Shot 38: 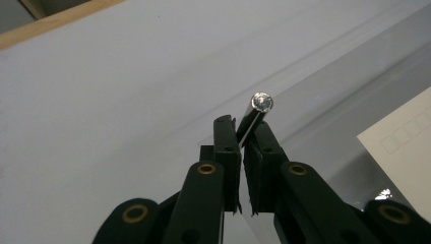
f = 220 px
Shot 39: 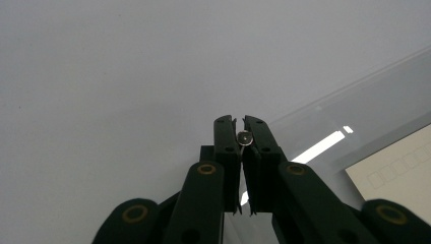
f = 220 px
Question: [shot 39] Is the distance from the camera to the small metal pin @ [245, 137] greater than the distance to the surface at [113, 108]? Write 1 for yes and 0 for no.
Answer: 0

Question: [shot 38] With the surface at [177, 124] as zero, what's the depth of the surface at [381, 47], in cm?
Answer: 3.9 cm

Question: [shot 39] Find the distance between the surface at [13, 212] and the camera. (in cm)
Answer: 12.4 cm

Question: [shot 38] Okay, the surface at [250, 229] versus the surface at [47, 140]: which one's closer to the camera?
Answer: the surface at [250, 229]

